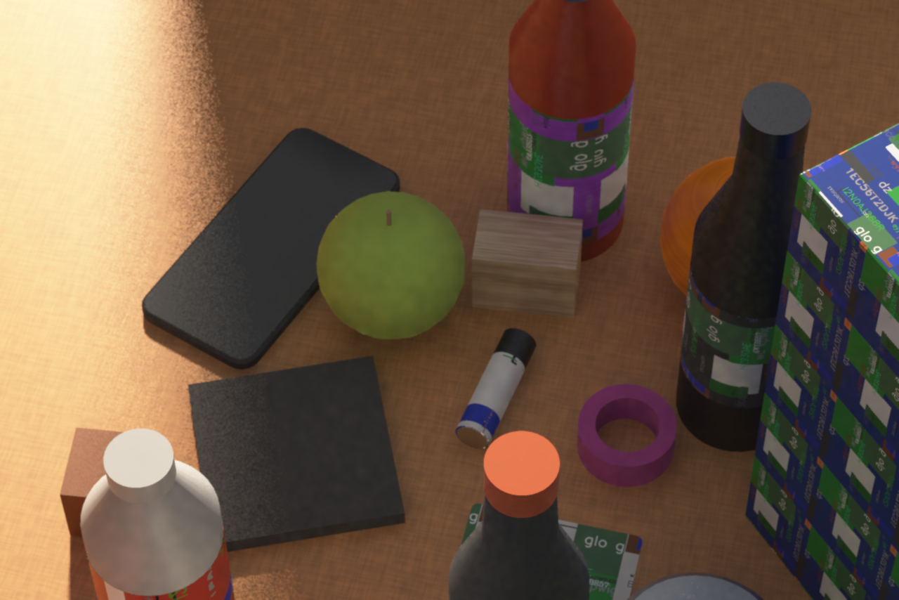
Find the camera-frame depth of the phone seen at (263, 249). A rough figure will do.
1.4 m
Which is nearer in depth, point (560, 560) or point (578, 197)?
point (560, 560)
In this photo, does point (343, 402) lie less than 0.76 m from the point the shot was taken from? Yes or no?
no
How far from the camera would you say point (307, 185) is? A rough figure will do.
1.4 m
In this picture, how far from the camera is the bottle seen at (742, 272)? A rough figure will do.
1.2 m
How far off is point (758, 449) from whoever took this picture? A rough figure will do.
1.2 m
